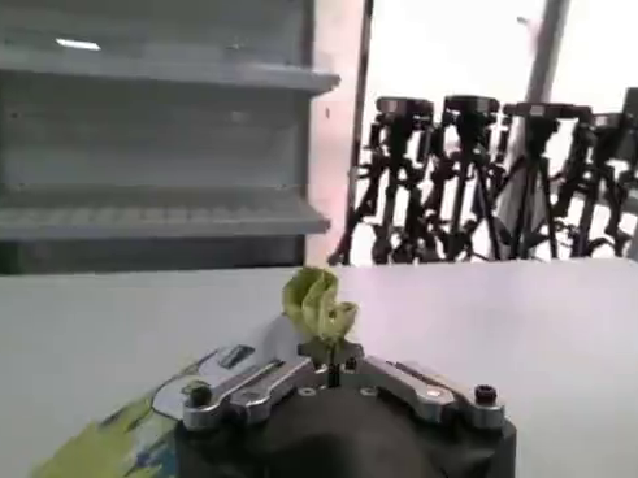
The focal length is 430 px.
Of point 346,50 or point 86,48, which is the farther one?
point 346,50

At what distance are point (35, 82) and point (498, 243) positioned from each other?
1.549 meters

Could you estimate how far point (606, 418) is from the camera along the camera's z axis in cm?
36.5

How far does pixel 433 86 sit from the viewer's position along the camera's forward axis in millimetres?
1755

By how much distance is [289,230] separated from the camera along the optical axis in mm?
1118

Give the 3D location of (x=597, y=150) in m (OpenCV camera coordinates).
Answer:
(0.982, -0.314, 1.545)

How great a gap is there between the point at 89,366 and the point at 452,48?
1.789m

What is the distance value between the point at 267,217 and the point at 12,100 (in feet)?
2.613

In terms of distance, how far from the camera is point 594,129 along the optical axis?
1.540 m

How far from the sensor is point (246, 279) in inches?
23.05

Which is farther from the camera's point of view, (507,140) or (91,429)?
(507,140)

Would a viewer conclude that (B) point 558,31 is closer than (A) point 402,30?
No

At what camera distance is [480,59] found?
1802 millimetres

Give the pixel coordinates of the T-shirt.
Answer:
[320, 305]

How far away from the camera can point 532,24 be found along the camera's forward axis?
184.5 centimetres

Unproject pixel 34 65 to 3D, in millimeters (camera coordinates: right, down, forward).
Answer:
(-590, -359, 865)

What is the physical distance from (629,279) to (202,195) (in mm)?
1059

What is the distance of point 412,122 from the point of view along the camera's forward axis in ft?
4.098
